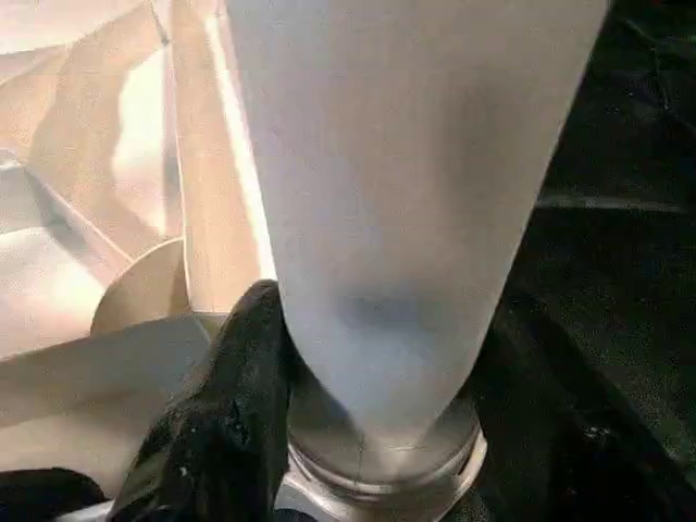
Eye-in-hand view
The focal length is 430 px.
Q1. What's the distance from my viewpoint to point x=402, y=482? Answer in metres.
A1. Roughly 0.10 meters

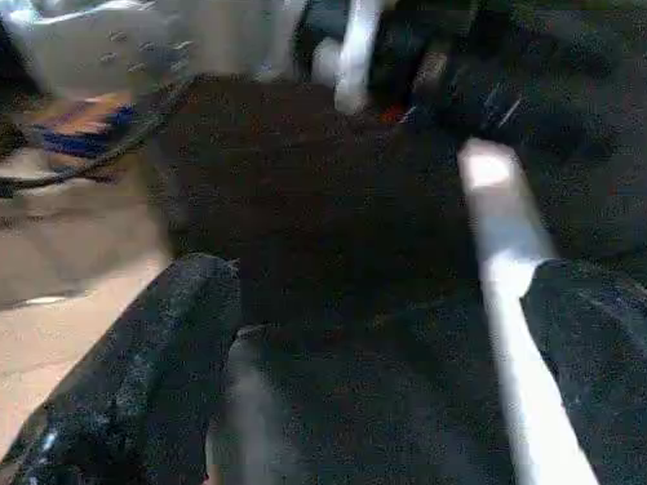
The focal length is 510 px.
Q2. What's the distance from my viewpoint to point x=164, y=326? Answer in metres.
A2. Roughly 0.08 meters

